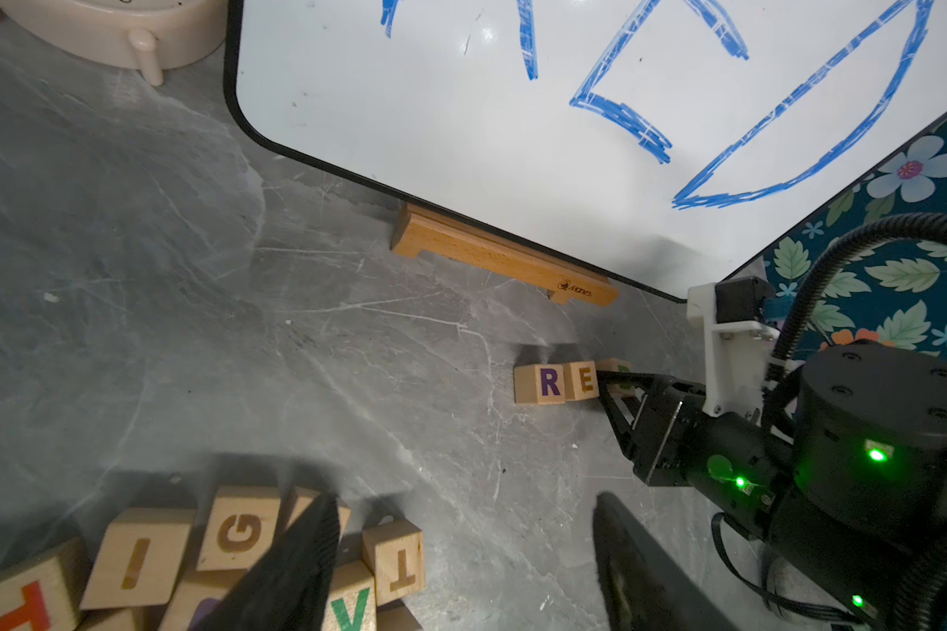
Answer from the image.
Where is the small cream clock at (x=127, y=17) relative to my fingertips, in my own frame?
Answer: 17.8 centimeters to the left, 12.5 centimeters up and 17.1 centimeters forward
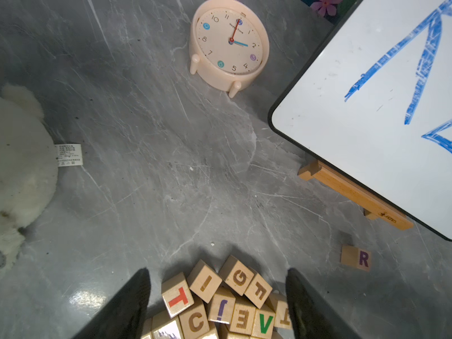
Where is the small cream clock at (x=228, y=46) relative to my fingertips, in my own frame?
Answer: 1.2 centimeters to the right, 11.5 centimeters up and 27.1 centimeters forward
